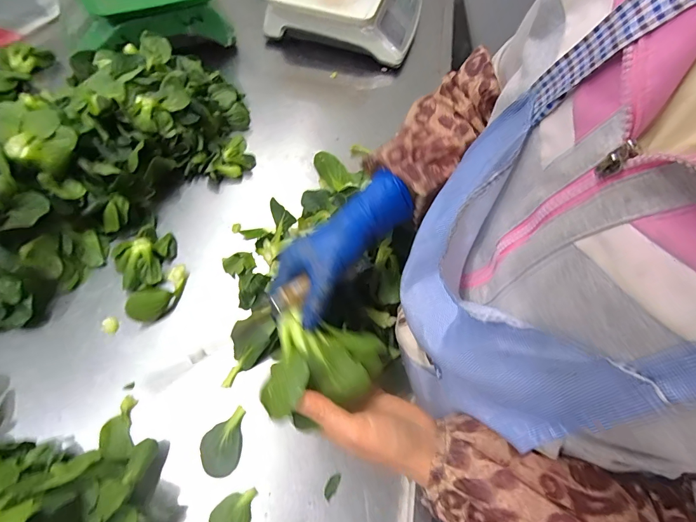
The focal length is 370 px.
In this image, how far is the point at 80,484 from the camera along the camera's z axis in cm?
31.0

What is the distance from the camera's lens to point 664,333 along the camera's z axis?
15.7cm

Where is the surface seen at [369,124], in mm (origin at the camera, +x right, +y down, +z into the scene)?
(57, -358, 966)

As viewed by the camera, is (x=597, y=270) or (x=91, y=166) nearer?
(x=597, y=270)

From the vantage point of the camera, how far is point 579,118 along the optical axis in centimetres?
19.1

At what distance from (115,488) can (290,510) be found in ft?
0.522

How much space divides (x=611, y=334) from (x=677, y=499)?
17.2 cm

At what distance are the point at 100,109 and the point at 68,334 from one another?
288mm

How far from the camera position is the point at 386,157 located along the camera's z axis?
35.0 centimetres

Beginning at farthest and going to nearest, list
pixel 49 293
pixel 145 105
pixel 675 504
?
pixel 145 105, pixel 49 293, pixel 675 504

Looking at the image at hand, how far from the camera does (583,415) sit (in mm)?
204

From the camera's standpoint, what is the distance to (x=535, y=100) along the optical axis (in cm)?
21.7

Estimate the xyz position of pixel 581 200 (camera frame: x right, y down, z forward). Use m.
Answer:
(0.117, -0.030, 0.186)

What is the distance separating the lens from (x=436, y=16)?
909 millimetres

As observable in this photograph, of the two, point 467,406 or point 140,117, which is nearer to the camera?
point 467,406

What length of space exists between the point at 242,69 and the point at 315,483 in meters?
0.709

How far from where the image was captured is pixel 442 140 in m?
0.354

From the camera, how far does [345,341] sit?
0.316m

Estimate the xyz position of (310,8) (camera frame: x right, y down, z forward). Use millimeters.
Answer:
(-66, -448, 654)

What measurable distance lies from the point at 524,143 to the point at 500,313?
0.102 metres

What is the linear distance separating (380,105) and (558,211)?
832 millimetres

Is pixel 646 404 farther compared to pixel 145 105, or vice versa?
pixel 145 105

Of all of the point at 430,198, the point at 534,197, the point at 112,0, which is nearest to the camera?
the point at 534,197
